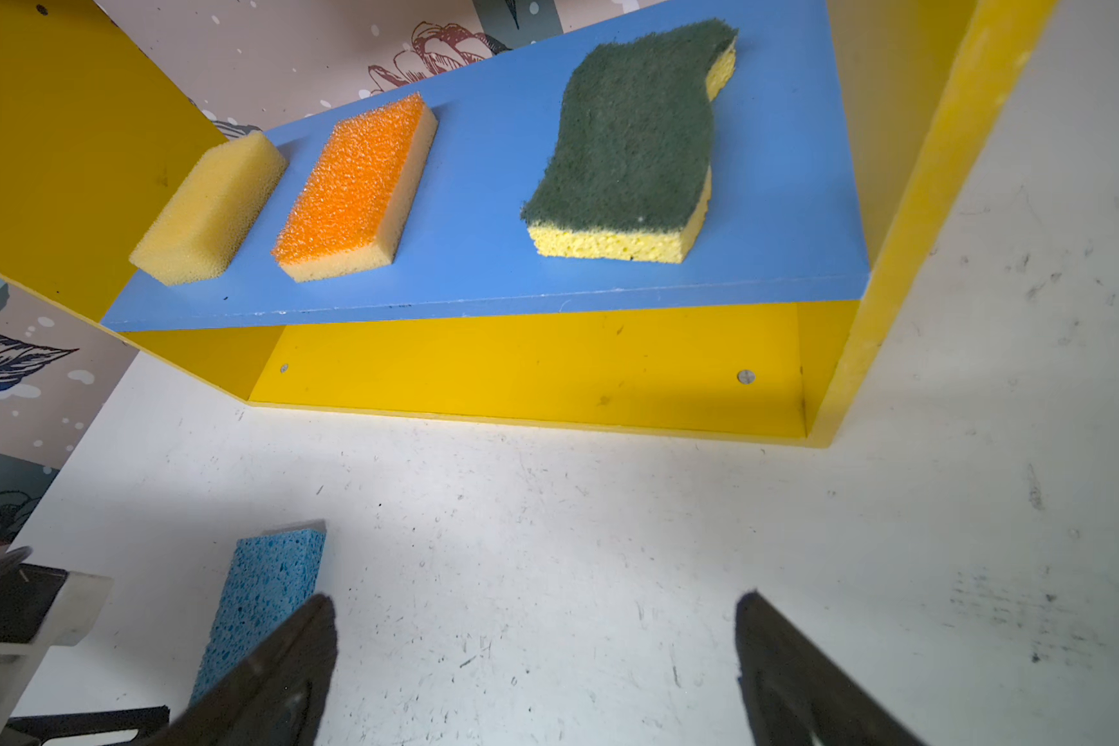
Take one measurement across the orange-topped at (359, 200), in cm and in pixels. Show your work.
Actual span ≈ 12.1 cm
Endpoints: (320, 278), (412, 95)
Span in pixels = sqrt((412 - 320)^2 + (278 - 95)^2) = 205 px
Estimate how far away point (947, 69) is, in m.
0.090
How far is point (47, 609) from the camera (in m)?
0.214
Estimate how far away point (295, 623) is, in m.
0.083
